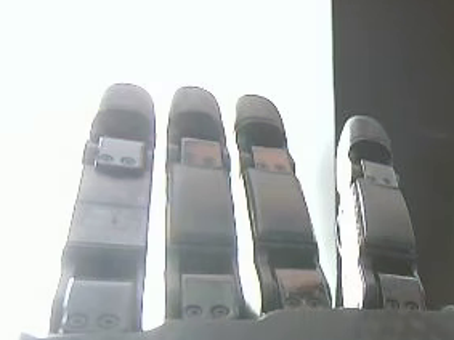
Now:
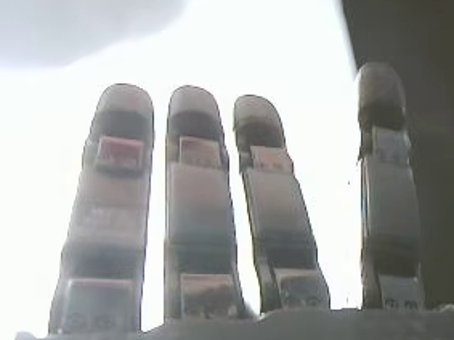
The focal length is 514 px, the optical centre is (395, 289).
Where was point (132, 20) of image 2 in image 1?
out of view
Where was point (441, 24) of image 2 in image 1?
[416, 27]
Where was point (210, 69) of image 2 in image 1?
[207, 2]
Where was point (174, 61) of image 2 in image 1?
out of view
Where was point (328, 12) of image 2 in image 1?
out of view
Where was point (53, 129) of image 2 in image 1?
[46, 11]
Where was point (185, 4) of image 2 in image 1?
out of view
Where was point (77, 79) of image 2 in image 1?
out of view
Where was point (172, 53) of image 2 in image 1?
out of view
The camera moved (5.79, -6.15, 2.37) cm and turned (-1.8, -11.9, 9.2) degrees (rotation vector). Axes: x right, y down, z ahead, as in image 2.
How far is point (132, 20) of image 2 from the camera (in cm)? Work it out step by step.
Same point in image 1: out of view, so can't triangulate
Estimated depth ≈ 45.0 cm
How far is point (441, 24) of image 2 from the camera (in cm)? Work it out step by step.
Same point in image 1: (416, 27)
Lens distortion: too large to triangulate
Estimated depth ≈ 75.3 cm
